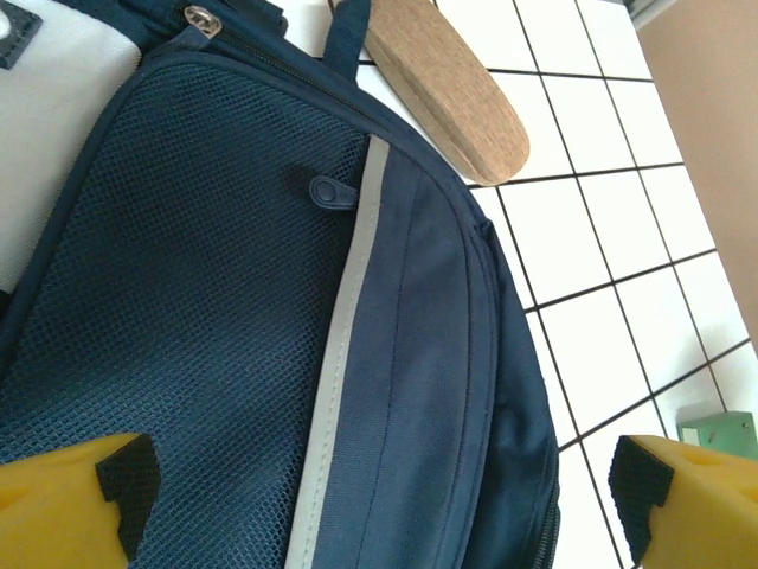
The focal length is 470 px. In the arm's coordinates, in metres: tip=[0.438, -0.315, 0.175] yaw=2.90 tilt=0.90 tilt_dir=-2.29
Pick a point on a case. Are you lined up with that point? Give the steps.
Case: pixel (450, 82)
Spot straight below the gripper: (269, 448)
Error right in the picture ≈ 0.126 m
Error up in the picture ≈ 0.238 m
Picture right, in the arm's axes = (cos(yaw), sin(yaw)) = (cos(2.90), sin(2.90)) = (-0.971, 0.239)
Picture up, in the arm's axes = (-sin(yaw), cos(yaw)) = (-0.239, -0.971)
Move = error right × picture right + error up × picture up = 0.126 × (-0.971, 0.239) + 0.238 × (-0.239, -0.971) = (-0.179, -0.201) m
Goal = tip + move = (0.438, -0.315) + (-0.179, -0.201) = (0.259, -0.516) m
Length of the move = √((-0.179)² + (-0.201)²) = 0.269 m
Lined up (within 0.02 m)? 0.269 ≥ 0.02, so no
